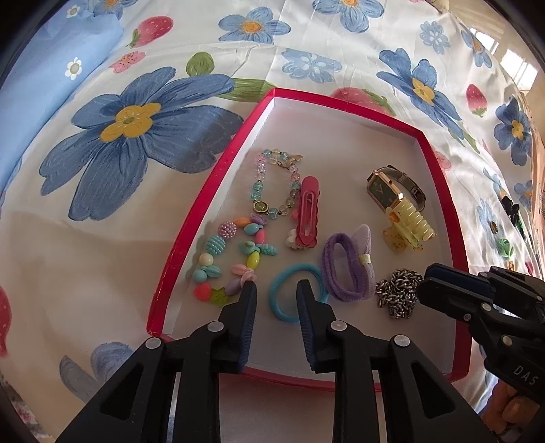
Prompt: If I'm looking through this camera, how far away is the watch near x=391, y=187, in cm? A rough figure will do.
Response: About 16cm

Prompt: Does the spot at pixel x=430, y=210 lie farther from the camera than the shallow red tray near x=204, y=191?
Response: Yes

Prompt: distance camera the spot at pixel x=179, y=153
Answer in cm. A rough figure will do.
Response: About 17cm

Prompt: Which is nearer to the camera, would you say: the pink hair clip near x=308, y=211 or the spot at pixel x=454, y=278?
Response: The spot at pixel x=454, y=278

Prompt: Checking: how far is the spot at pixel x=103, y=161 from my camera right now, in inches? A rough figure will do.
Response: About 6in

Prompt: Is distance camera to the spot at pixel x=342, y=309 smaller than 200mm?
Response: Yes

